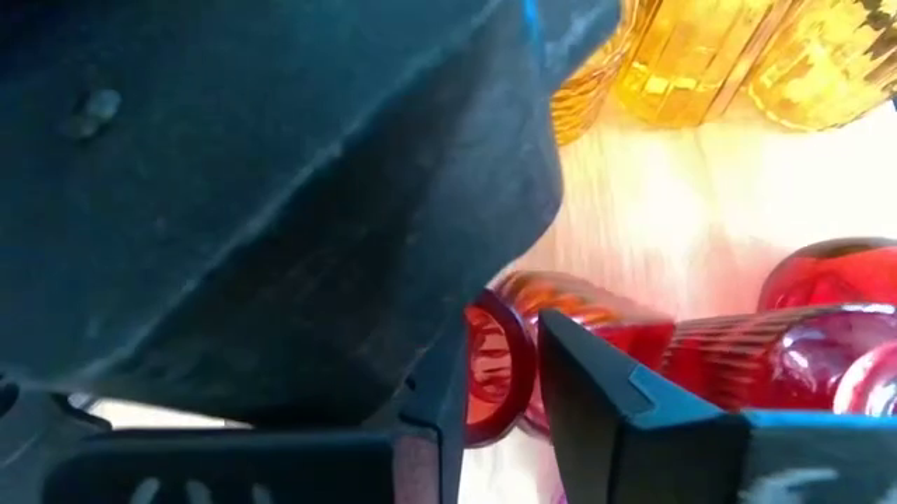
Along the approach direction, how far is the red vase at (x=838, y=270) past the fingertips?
5.1 centimetres.
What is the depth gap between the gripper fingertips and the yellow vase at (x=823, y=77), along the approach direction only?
Approximately 10.6 centimetres.
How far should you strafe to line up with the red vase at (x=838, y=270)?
For the red vase at (x=838, y=270): 12.3 centimetres to the right.
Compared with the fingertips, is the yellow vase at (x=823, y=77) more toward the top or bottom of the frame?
The yellow vase at (x=823, y=77) is nearer the top of the frame than the fingertips.
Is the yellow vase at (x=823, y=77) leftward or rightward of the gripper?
Should be right.
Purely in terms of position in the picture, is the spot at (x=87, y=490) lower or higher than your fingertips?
In the picture, the spot at (x=87, y=490) appears lower than the fingertips.
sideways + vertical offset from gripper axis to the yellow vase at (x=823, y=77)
The alignment correction needed for the yellow vase at (x=823, y=77) in the gripper's own frame is 14.1 centimetres to the right and 5.8 centimetres up.
